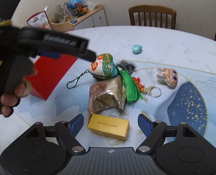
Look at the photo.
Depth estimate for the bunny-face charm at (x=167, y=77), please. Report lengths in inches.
9.2 inches
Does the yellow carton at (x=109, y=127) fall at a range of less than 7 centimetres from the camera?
nope
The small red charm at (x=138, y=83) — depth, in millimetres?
259 millimetres
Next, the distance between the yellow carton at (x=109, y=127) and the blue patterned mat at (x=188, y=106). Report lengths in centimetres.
17.6 centimetres
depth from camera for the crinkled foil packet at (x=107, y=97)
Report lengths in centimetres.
21.7 centimetres
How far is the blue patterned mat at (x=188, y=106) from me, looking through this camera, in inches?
7.9 inches
